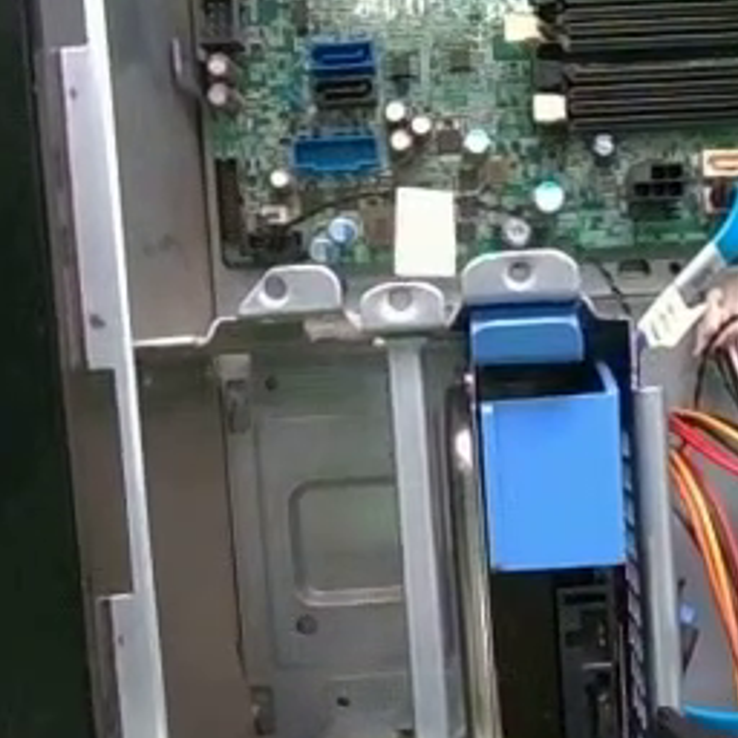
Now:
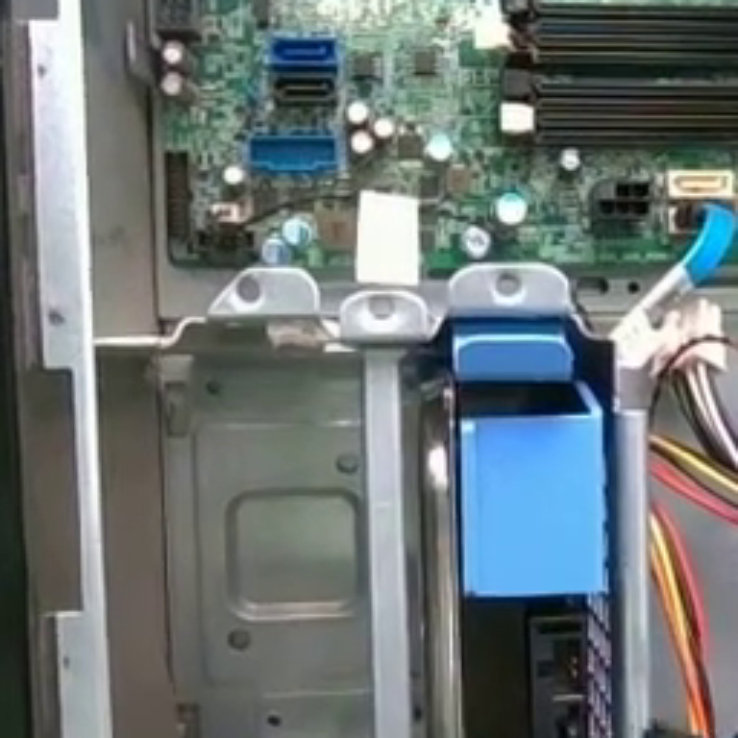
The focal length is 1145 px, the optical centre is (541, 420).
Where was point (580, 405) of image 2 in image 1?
[598, 384]
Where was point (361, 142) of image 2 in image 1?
[401, 140]
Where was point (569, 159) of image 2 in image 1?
[603, 145]
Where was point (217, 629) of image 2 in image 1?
[285, 615]
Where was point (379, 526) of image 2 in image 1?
[408, 507]
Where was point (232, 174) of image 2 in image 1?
[278, 177]
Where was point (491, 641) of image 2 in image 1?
[520, 613]
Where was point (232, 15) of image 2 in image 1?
[272, 25]
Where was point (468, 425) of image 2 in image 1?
[487, 407]
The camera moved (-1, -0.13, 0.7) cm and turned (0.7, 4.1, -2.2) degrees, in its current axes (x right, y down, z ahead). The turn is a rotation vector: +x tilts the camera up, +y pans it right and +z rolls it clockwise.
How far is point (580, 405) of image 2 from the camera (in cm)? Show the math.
Match in image 1: (598, 384)
Lens distortion: small
With the camera's turn undone = (598, 384) rotated by (-0.7, -4.1, 2.2) degrees = (517, 399)
Parallax in x = 517 − 580 = -63 px
Pixels from centre = 517 − 541 = -24 px
Depth = (focal length × move right − pixels from centre × move ahead) ÷ parallax = (1145 × (-1) − (-24) × 0.7) ÷ (-63) = (-1145 − (-16.8)) ÷ (-63) = -1128.2 ÷ (-63) = 17.9 cm
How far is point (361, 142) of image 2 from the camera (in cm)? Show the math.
Match in image 1: (401, 140)
Lens distortion: small
With the camera's turn undone = (401, 140) rotated by (-0.7, -4.1, 2.2) degrees = (328, 145)
Parallax in x = 328 − 361 = -33 px
Pixels from centre = 328 − 541 = -213 px
Depth = (focal length × move right − pixels from centre × move ahead) ÷ parallax = (1145 × (-1) − (-213) × 0.7) ÷ (-33) = (-1145 − (-149.1)) ÷ (-33) = -995.9 ÷ (-33) = 30.2 cm
